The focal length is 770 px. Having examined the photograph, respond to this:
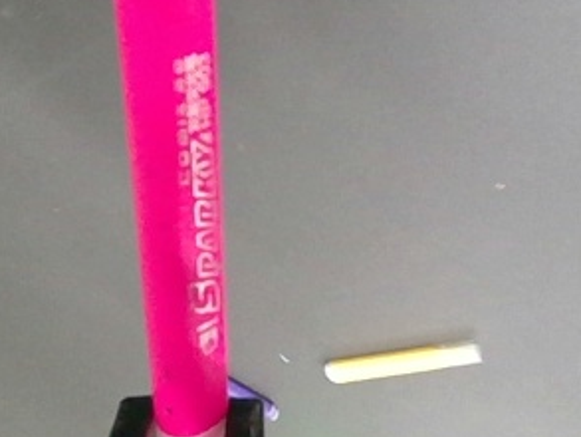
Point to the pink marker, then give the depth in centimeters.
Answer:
[167, 217], 12.2 centimeters

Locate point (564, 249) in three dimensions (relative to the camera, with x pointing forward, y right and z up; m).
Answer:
(0.556, 0.192, -0.021)

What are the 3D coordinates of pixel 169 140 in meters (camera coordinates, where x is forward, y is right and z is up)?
(0.116, -0.018, 0.012)

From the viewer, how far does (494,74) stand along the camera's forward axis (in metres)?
0.428

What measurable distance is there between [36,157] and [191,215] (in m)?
0.385

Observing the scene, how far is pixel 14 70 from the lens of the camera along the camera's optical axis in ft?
1.381

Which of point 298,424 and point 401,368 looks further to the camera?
point 298,424

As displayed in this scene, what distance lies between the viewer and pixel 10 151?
0.472 meters

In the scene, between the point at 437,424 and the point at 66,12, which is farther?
the point at 437,424

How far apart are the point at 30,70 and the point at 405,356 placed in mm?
407

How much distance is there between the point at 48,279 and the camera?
58.2 cm

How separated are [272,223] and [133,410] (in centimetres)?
37.9

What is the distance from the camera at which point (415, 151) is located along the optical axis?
1.563 feet

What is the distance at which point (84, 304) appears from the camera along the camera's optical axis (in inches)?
24.04

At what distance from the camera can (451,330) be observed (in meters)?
0.645

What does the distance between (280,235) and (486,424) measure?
368mm

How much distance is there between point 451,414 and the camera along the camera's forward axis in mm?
767

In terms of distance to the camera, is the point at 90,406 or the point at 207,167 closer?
the point at 207,167
